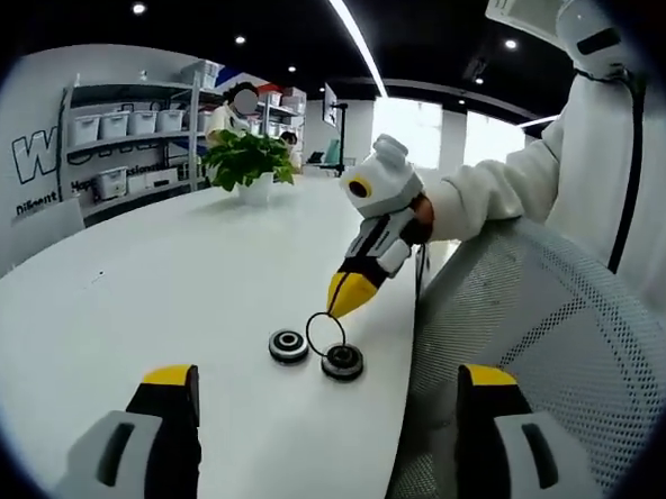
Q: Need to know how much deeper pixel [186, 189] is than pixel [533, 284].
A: 6.9 feet
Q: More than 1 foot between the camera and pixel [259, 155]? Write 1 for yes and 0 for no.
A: 1
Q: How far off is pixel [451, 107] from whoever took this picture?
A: 13.8 feet
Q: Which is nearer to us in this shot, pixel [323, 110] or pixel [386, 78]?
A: pixel [323, 110]
